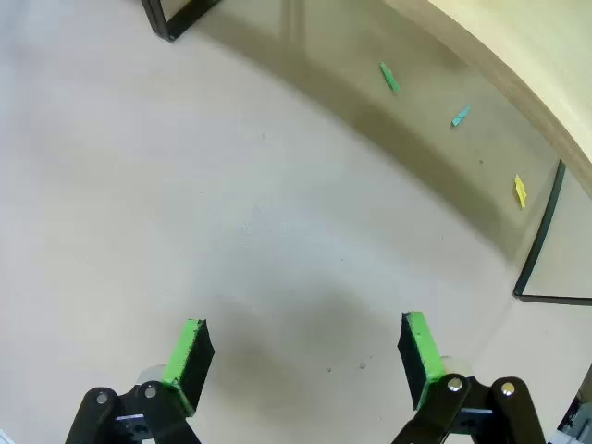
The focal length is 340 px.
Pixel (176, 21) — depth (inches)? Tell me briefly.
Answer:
The depth is 9.7 in.
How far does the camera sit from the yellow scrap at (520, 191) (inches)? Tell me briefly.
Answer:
Depth: 11.0 in.
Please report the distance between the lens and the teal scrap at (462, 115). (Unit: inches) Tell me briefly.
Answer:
It's roughly 11.0 in from the lens.
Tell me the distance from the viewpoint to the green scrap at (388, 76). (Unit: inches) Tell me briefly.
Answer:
Roughly 10.8 in.
